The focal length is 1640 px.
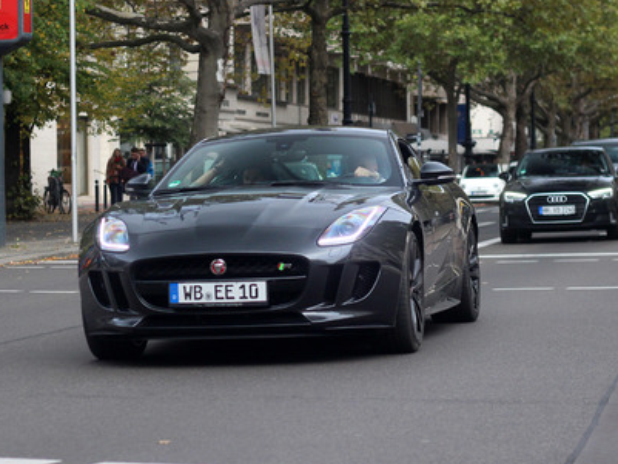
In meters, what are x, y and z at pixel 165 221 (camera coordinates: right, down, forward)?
(-0.85, -0.06, 9.69)

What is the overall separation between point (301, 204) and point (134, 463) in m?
3.49

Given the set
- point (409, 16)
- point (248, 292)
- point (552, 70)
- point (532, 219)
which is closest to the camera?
point (248, 292)

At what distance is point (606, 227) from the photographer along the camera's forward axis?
25.5 m

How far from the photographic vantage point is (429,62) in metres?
61.9

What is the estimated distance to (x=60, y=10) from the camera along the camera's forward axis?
1261 inches

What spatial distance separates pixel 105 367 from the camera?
32.6 ft

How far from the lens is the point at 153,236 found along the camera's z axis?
31.2 feet

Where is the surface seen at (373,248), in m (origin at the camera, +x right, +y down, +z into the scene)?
(0.38, 0.10, 9.59)

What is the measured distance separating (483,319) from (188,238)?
395cm

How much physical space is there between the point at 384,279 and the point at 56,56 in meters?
26.4

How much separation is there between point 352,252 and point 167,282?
3.54 feet

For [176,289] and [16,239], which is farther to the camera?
[16,239]

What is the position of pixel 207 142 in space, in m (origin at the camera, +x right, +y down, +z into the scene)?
(-0.72, -0.63, 11.60)

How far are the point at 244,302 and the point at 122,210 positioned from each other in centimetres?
120

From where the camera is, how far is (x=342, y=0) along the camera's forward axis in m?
40.2

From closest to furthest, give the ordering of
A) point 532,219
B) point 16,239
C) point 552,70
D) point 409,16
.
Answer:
point 532,219 < point 16,239 < point 409,16 < point 552,70

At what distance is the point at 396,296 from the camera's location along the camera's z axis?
31.9 ft

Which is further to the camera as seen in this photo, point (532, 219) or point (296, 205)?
point (532, 219)

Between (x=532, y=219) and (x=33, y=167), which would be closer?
(x=532, y=219)

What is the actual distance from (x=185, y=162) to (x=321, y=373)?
2502 mm

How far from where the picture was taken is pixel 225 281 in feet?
30.6

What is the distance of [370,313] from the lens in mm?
9600
